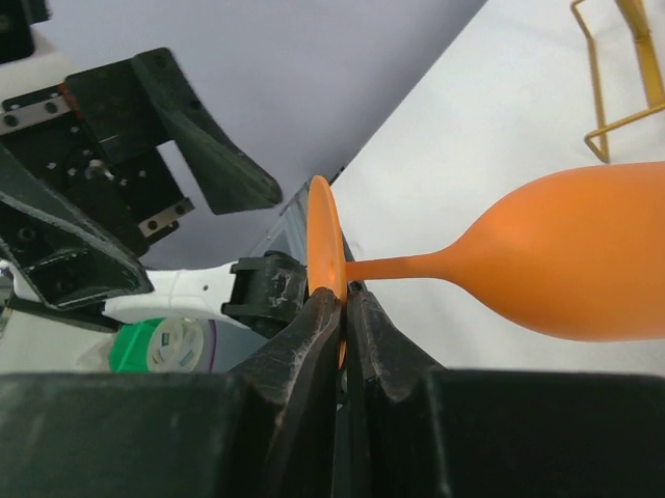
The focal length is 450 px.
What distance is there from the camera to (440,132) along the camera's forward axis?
56.3 centimetres

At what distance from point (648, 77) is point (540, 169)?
119mm

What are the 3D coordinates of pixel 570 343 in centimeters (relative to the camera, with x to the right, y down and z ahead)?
(18.9, 7.5, 34.6)

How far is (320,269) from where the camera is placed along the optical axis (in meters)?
0.171

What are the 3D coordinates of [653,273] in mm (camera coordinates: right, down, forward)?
(110, 8, 148)

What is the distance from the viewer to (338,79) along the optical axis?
664mm

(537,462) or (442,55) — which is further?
(442,55)

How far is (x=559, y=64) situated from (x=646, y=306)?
392mm

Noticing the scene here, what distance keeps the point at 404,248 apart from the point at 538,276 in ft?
1.249

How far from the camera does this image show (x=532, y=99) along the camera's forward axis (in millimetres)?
465

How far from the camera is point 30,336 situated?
2.345 m

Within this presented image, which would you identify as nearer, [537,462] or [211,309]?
[537,462]

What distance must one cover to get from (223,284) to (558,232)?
0.399 m

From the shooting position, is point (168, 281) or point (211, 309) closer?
point (211, 309)

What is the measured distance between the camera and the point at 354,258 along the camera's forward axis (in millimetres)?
599

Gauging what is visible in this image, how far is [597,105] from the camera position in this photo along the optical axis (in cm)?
40.1

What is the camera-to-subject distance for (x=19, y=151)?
228mm

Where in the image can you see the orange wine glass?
(600, 254)
